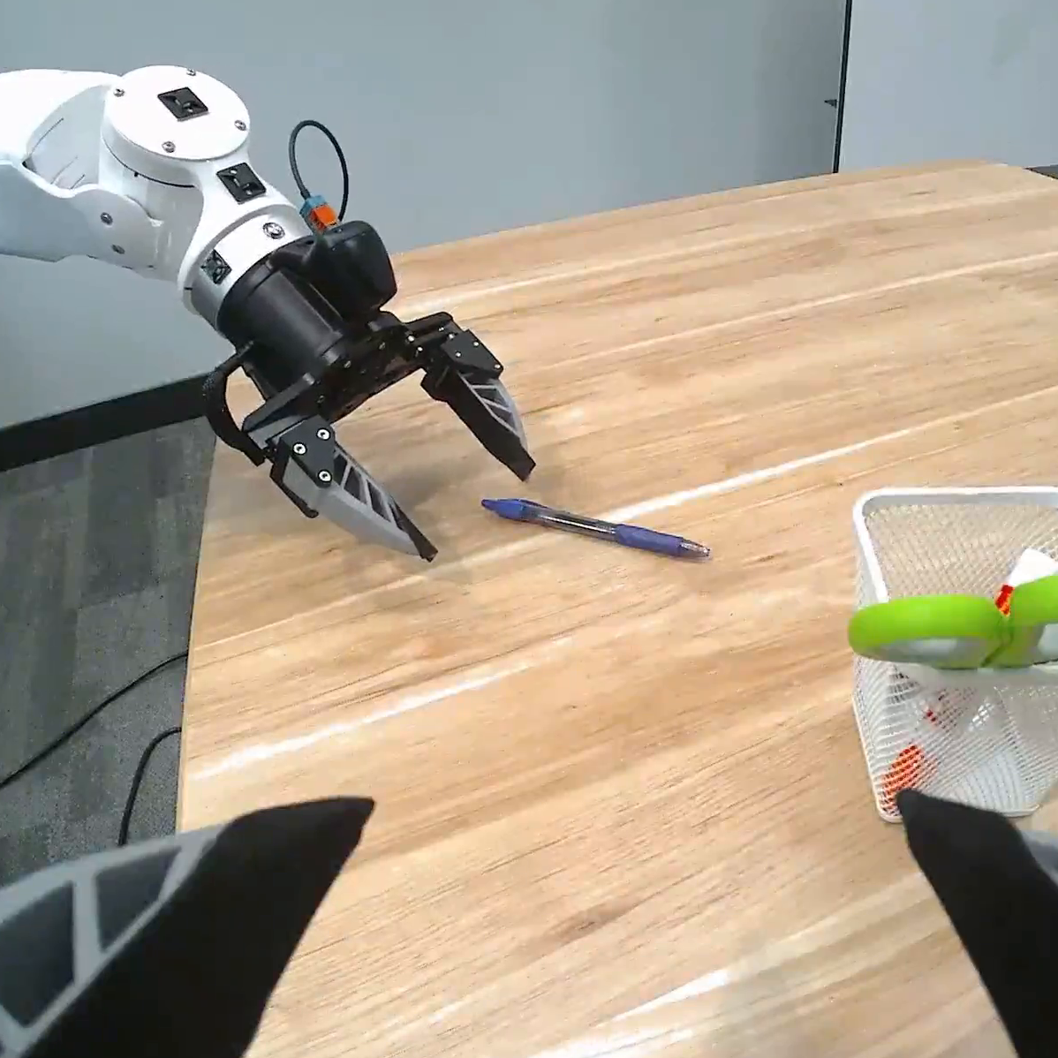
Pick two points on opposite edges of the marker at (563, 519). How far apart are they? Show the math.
Physical size ≈ 14.0 cm
Edges: (482, 501), (709, 553)
Apparent size = √((709 − 482)² + (553 − 501)²) = 233 px
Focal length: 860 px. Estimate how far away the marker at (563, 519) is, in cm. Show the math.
Depth = focal length × physical size ÷ apparent size = 860 × 14.0 ÷ 233 = 51.7 cm
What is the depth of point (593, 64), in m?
1.916
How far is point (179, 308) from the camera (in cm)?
191.0
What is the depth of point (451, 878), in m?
0.339
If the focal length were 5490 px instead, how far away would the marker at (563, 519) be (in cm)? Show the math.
Depth = focal length × physical size ÷ apparent size = 5490 × 14.0 ÷ 233 = 329.9 cm
